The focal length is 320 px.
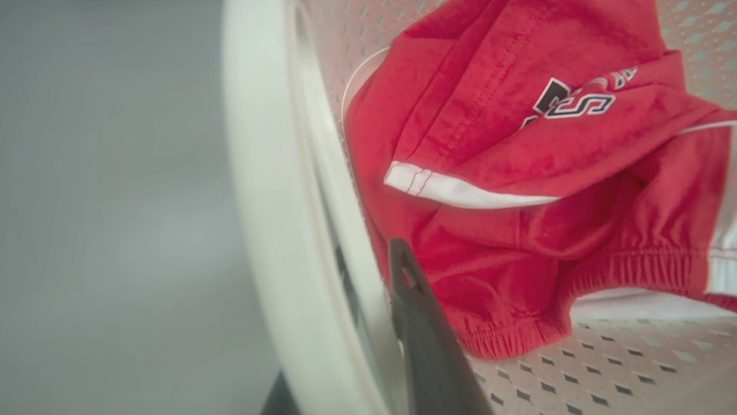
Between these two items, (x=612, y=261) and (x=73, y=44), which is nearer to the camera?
(x=612, y=261)

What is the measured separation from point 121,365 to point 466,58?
276mm

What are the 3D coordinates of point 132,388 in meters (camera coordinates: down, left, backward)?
(0.118, 0.154, -0.197)

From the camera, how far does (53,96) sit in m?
0.19

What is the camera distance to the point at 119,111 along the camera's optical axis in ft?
0.63

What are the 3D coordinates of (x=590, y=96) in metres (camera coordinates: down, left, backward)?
(-0.049, -0.098, -0.135)

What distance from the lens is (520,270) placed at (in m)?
0.17

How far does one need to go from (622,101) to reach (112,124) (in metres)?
0.27

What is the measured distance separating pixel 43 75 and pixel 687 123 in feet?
1.12

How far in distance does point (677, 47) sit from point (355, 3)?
0.720 feet

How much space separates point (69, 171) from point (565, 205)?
11.10 inches

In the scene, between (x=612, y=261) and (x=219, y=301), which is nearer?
(x=612, y=261)

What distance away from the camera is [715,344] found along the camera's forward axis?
0.433ft

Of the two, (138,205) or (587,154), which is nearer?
(587,154)

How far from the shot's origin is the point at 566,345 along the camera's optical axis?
15.9 cm

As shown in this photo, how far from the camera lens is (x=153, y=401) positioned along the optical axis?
0.20 meters

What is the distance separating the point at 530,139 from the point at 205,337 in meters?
0.23

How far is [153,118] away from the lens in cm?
19.5

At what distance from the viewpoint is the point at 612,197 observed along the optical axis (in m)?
0.14

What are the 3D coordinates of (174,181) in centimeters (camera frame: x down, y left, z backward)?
(-1.6, 12.0, -19.8)

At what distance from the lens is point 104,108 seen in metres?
0.19
